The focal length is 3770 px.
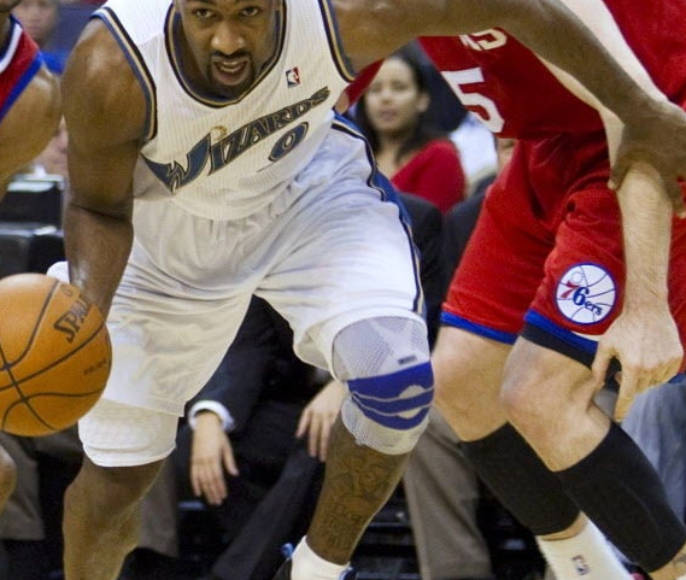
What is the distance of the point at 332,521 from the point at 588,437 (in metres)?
0.61

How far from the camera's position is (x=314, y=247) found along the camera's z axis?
8267 mm

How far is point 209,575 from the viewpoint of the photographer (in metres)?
12.7

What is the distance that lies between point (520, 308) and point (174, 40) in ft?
5.37

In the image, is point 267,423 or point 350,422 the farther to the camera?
point 267,423

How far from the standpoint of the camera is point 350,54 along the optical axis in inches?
307

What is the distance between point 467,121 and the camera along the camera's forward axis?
16814 millimetres

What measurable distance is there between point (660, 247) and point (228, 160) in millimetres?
914

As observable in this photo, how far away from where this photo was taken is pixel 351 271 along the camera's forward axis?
318 inches

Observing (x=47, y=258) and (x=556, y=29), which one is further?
(x=47, y=258)

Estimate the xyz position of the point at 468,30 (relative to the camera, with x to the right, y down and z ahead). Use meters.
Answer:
(0.26, -0.53, 7.71)

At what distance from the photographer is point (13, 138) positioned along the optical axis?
9.17 meters

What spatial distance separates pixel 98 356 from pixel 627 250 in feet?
4.18

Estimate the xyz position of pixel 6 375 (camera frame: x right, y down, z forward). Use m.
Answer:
(-0.64, 0.16, 7.16)

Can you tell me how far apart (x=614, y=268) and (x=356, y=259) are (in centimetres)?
56

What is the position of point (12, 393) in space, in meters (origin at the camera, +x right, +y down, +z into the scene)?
(-0.63, 0.20, 7.19)

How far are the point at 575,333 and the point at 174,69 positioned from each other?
1.12 meters

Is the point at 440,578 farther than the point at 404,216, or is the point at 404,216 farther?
the point at 440,578

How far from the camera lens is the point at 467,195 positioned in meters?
14.6

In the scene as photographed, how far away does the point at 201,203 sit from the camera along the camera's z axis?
26.5ft

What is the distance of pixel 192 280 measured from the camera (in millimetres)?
8244
